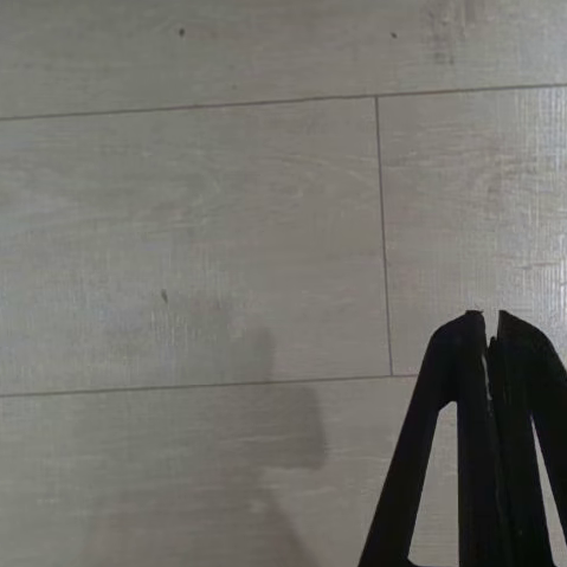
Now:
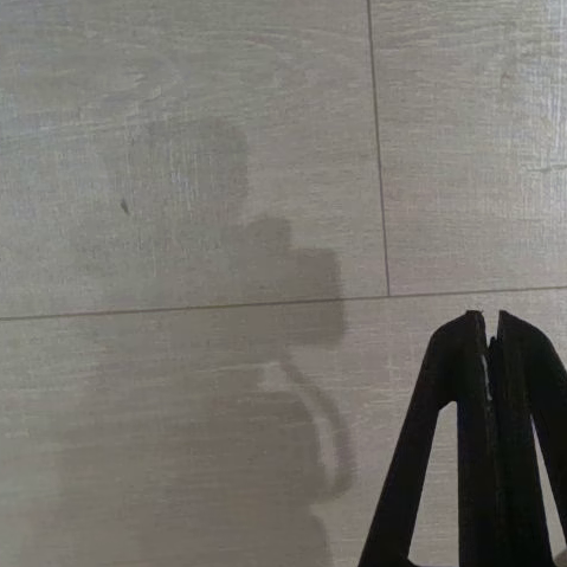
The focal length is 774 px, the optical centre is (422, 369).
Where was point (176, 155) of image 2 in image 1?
[212, 253]
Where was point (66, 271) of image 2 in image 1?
[108, 352]
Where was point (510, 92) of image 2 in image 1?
[496, 203]
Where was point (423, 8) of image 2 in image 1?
[422, 136]
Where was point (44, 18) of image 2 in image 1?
[109, 142]
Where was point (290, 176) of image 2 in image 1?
[308, 271]
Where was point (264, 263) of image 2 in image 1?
[283, 345]
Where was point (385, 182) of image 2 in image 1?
[389, 277]
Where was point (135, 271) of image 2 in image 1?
[169, 352]
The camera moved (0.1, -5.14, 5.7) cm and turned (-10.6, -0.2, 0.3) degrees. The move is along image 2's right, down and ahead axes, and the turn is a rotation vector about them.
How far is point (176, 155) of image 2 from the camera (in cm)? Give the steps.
Same point in image 1: (212, 253)
Lens distortion: small
With the camera's turn undone = (212, 253) rotated by (10.6, 0.2, -0.3) degrees = (204, 102)
Disparity in y = 102 - 155 = -53 px
Pixels from centre = 102 - 369 = -267 px
Depth = (focal length * move down - pixels from centre * move ahead) / disparity = (774 * (-5.14) - (-267) * 5.7) / (-53) = (-3978.36 - (-1521.9)) / (-53) = -2456.46 / (-53) = 46.3 cm
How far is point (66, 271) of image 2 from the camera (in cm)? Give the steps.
Same point in image 1: (108, 352)
Lens distortion: small
With the camera's turn undone = (108, 352) rotated by (10.6, 0.2, -0.3) degrees = (104, 208)
Disparity in y = 208 - 271 = -63 px
Pixels from centre = 208 - 369 = -161 px
Depth = (focal length * move down - pixels from centre * move ahead) / disparity = (774 * (-5.14) - (-161) * 5.7) / (-63) = (-3978.36 - (-917.7)) / (-63) = -3060.66 / (-63) = 48.6 cm
